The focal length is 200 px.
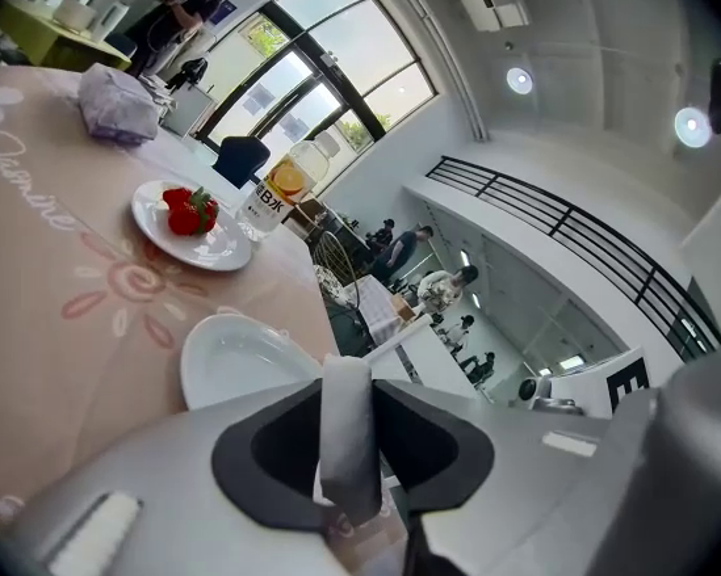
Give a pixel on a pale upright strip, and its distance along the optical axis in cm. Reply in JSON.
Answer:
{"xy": [347, 441], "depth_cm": 8.0}

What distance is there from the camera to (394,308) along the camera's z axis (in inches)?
63.38

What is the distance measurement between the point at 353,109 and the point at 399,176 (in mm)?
1785

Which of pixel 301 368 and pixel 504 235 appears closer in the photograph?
pixel 301 368

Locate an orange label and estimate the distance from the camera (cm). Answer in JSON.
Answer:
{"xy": [283, 186], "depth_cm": 24.6}

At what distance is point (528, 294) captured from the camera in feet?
10.417

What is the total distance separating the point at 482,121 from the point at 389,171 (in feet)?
9.145

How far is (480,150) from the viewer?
3739 millimetres

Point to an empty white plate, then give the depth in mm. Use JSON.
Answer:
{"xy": [226, 362], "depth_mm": 123}

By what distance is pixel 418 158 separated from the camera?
4070 mm

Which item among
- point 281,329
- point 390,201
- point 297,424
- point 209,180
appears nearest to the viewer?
point 297,424

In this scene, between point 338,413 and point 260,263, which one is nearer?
point 338,413

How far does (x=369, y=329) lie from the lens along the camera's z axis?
5.145 feet

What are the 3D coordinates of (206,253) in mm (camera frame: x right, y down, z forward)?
(-159, -35, 173)

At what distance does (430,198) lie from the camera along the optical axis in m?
4.001

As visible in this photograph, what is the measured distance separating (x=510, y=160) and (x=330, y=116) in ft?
12.467

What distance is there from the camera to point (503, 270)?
3539 millimetres

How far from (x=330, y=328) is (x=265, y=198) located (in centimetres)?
21.4

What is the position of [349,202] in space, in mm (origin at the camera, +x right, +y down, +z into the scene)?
(-231, -1934, 4264)

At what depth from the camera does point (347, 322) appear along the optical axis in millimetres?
2162
